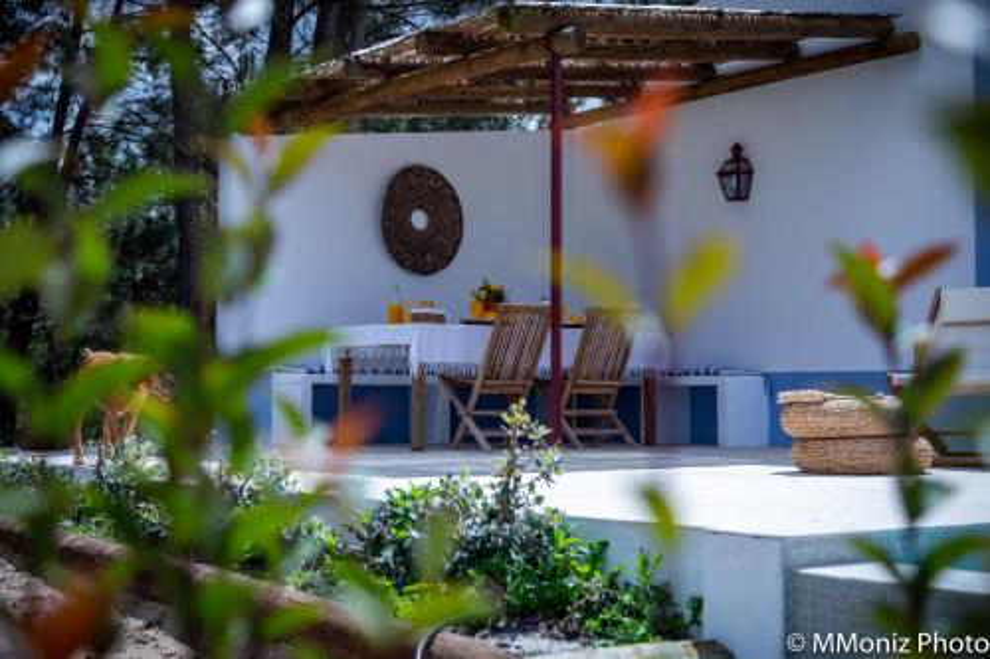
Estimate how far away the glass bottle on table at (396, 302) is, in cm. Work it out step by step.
Edge pixels: (396, 284), (396, 323)
Physical size: about 26.4 cm
Size in the image = 323 - 284 = 39 px
Focal length: about 1410 px
Distance from the camera = focal length * physical size / size in the image = 1410 * 26.4 / 39 = 954.5 cm
